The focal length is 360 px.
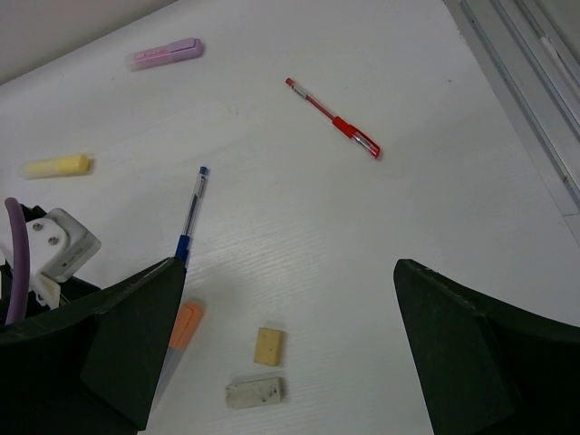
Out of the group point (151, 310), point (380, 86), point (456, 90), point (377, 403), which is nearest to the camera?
point (151, 310)

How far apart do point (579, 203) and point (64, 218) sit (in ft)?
1.38

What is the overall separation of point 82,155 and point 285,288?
0.33 metres

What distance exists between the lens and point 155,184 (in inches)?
17.18

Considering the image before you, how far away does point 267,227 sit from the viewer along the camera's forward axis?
379 millimetres

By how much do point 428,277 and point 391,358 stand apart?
0.23 metres

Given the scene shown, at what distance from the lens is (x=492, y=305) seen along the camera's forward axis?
0.09m

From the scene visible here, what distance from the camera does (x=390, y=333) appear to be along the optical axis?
0.32m

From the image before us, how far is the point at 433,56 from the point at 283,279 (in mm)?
287

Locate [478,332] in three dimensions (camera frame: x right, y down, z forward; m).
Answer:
(0.044, 0.027, 0.082)

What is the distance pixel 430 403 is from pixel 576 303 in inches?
10.09

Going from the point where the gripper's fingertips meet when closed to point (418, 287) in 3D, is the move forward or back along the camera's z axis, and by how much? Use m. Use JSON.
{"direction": "back", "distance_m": 0.028}

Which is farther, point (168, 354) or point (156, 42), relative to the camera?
point (156, 42)

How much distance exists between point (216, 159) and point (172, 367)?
0.23 metres

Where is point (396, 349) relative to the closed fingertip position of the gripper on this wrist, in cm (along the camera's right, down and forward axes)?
(9.6, 9.6, 16.3)

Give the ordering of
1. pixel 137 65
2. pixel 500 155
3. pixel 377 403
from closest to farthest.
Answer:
pixel 377 403 → pixel 500 155 → pixel 137 65

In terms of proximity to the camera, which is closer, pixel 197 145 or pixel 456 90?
pixel 456 90

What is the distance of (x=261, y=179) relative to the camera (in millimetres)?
398

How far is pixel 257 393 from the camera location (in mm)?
324

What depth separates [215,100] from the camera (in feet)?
1.47

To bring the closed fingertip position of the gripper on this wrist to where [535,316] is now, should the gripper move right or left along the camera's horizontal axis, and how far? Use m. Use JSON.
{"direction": "right", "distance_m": 0.059}

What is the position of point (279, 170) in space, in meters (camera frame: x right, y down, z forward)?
(-0.008, -0.050, 0.394)

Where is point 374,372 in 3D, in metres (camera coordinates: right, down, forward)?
(0.077, 0.137, 0.311)

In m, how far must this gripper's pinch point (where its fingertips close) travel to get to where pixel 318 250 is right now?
0.21

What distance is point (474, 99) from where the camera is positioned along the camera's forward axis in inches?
14.03

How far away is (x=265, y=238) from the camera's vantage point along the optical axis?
376 millimetres

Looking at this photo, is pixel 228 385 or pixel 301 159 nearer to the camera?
pixel 228 385
